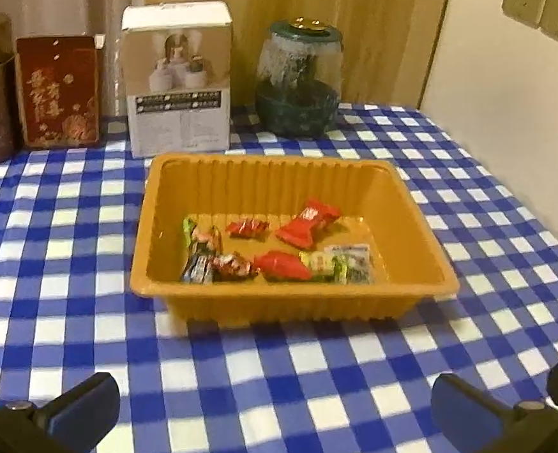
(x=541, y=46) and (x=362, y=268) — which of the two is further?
(x=541, y=46)

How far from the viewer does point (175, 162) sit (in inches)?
20.14

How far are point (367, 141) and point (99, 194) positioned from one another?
1.352ft

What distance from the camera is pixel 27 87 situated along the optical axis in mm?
548

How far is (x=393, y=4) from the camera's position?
73.6 centimetres

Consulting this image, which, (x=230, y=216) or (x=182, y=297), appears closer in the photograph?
(x=182, y=297)

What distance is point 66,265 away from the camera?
44.8 cm

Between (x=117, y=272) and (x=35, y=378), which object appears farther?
(x=117, y=272)

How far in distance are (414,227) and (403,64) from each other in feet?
1.556

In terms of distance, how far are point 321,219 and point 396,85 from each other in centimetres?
45.6

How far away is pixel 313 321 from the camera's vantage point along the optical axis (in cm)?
42.9

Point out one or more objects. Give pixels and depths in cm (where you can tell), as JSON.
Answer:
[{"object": "glass jar", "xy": [299, 78]}, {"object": "red packet", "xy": [306, 225], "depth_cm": 50.3}, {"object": "red box", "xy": [57, 91], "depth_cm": 56.6}, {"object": "white box", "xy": [177, 78], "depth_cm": 57.5}, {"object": "orange plastic tray", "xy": [417, 228], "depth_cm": 45.8}, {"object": "green-white packet", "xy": [340, 265], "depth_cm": 45.6}]

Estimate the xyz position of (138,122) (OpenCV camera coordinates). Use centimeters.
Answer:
(-18.4, -13.8, 59.9)

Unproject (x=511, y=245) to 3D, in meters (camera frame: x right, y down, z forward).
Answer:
(0.301, 0.021, 0.566)

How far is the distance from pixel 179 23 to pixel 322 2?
0.905ft

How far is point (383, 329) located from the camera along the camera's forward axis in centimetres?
43.1

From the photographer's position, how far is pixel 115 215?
1.719 feet

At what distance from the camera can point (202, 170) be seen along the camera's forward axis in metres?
0.519
